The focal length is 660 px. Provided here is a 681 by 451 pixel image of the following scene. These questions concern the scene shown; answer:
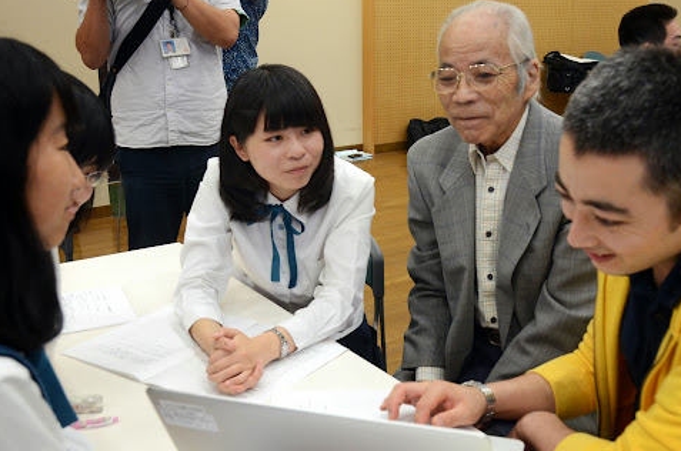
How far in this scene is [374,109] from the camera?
6.51 meters

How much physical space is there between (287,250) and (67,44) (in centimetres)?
328

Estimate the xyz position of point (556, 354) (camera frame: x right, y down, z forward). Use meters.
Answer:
(0.52, 0.31, 1.57)

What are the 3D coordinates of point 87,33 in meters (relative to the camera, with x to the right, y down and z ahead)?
(-0.82, -0.62, 2.17)

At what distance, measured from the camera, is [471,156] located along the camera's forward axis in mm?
1751

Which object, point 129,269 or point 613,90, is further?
point 129,269

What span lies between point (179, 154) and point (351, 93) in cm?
433

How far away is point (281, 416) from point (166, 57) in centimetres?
180

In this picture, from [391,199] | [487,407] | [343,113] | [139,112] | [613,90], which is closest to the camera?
[613,90]

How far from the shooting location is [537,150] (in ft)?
5.42

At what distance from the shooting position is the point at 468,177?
1743 millimetres

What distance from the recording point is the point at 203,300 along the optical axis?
5.15 ft

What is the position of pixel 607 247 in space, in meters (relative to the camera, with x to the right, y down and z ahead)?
(0.39, 0.03, 0.96)

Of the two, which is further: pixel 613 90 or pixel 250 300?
pixel 250 300

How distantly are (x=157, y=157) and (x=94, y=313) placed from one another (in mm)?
835

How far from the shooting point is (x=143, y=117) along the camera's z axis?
231 centimetres

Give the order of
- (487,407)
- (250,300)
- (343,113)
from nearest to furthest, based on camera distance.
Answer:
(487,407), (250,300), (343,113)

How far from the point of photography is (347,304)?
1.61 m

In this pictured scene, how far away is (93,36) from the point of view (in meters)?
2.17

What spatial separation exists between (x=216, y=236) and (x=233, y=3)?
0.99 metres

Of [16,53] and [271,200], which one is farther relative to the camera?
[271,200]

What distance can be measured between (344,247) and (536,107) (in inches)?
24.4

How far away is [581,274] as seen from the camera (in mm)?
1544
